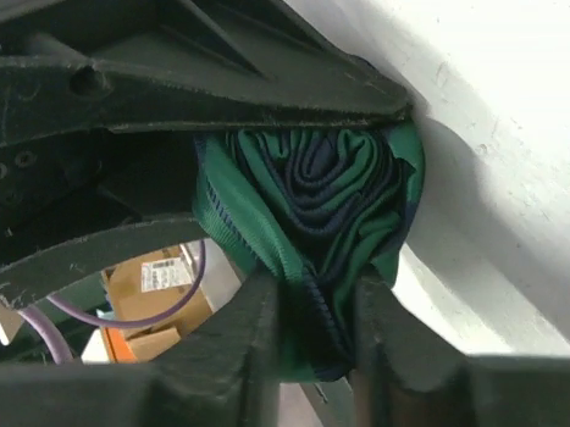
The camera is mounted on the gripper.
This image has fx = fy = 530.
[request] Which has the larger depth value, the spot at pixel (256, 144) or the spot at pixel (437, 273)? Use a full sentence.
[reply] Ranking the spot at pixel (256, 144) and the spot at pixel (437, 273) by depth, the farther comes out as the spot at pixel (437, 273).
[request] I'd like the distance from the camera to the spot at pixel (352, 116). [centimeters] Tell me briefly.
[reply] The depth of the spot at pixel (352, 116) is 13.6 centimeters.
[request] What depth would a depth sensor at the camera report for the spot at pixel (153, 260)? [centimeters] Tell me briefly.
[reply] The spot at pixel (153, 260) sits 124.2 centimeters from the camera.
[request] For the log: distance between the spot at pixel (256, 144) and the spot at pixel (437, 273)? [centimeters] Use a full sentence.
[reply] The spot at pixel (256, 144) and the spot at pixel (437, 273) are 7.7 centimeters apart.
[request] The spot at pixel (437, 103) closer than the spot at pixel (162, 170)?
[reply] yes
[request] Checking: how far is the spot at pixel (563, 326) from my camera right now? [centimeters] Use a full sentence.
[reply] The distance from the camera to the spot at pixel (563, 326) is 12.4 centimeters.
